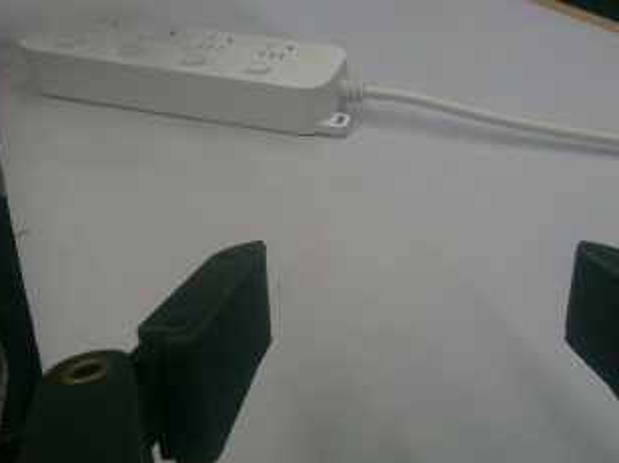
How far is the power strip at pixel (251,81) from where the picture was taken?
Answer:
25.0cm, roughly.
